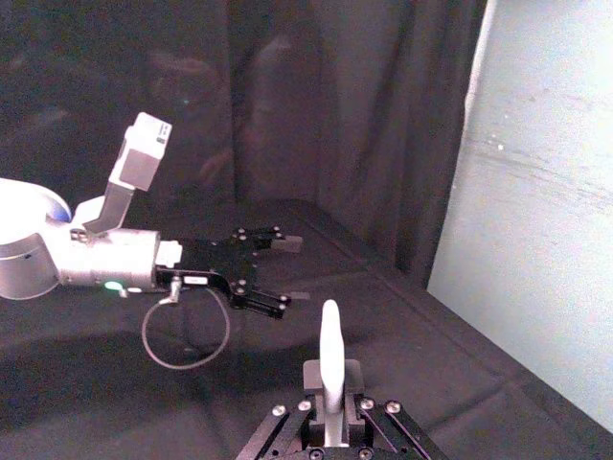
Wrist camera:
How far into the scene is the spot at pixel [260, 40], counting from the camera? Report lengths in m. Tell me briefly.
Somewhere near 0.727 m.
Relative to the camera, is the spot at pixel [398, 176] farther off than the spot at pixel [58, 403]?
Yes.
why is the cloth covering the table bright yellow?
it's not yellow, it's dark, close to black
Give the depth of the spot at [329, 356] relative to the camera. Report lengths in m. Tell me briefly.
It's roughly 0.145 m from the lens.
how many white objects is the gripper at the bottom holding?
just one
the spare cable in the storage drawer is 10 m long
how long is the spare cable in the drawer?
10 m
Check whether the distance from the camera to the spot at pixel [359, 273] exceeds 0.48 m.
Yes.
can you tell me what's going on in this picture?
a gripper at the bottom holds up a slim white object while another robot arm with an open black gripper reaches in from the left, over a dark cloth with dark curtains behind.
